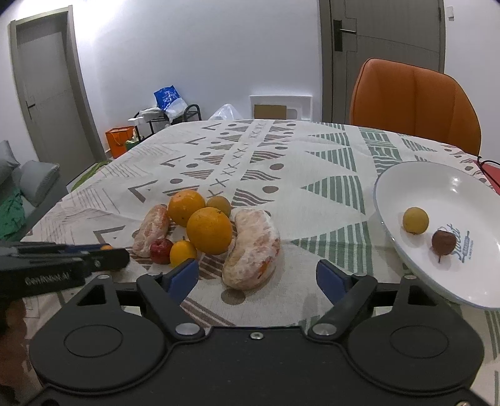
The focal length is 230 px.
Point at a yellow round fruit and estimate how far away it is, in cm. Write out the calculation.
Pixel: (209, 229)
Opposite edges: (189, 220), (230, 240)
Apparent size = √((230 − 189)² + (240 − 220)²) = 46 px
Physical size ≈ 4.0 cm
Depth = focal length × physical size / apparent size = 230 × 4.0 / 46 = 20.0 cm
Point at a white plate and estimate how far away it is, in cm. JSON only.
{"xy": [457, 202], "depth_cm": 20.6}
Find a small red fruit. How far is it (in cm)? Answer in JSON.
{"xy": [160, 248], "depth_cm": 19.2}
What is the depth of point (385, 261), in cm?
17.8
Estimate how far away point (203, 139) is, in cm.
42.9
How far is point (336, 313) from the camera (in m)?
0.063
